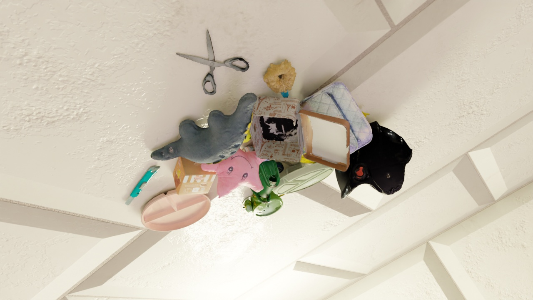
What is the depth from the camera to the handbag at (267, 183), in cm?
121.0
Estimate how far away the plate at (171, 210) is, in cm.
126.1
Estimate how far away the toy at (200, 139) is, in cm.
97.4
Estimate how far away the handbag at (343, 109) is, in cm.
104.2
